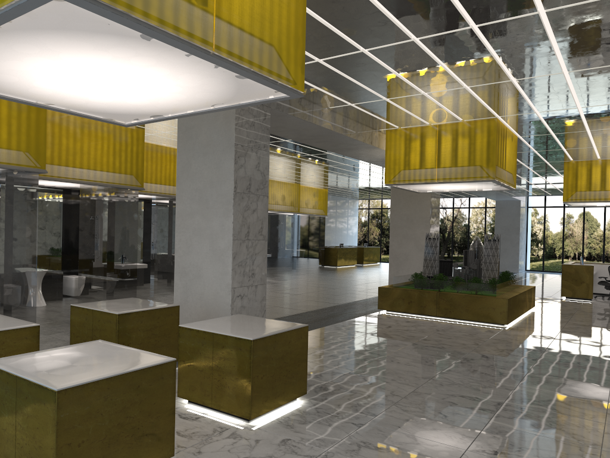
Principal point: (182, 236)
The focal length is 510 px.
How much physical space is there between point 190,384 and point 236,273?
382 centimetres

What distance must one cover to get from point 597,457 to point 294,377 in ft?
11.7

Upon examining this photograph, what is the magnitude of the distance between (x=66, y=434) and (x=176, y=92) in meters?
3.85

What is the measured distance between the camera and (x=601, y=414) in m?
7.44

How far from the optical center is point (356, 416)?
7096 millimetres

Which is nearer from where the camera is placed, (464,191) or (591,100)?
(591,100)

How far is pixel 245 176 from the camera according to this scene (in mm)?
10869

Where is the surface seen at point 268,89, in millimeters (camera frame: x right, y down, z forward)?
(992, -1661, 5729)

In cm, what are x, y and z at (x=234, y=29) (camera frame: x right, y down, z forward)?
(52, -199, 488)

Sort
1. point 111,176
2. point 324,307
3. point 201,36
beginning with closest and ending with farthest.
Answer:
1. point 201,36
2. point 111,176
3. point 324,307

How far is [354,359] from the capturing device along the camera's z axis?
10.3 metres

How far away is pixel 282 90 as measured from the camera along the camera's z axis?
568 centimetres

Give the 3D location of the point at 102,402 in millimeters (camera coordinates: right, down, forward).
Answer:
(-742, 1534, 4718)

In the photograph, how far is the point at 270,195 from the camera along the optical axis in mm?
32091

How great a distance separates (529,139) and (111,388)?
18.3 meters

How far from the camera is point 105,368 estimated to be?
501 centimetres

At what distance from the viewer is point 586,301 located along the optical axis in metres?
21.1

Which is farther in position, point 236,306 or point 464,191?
point 464,191

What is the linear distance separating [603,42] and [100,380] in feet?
32.8

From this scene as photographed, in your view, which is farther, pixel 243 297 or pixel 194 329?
pixel 243 297

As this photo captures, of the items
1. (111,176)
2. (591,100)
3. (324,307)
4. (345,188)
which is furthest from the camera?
(345,188)

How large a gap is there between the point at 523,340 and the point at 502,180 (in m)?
4.93

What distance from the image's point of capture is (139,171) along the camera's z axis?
670 inches
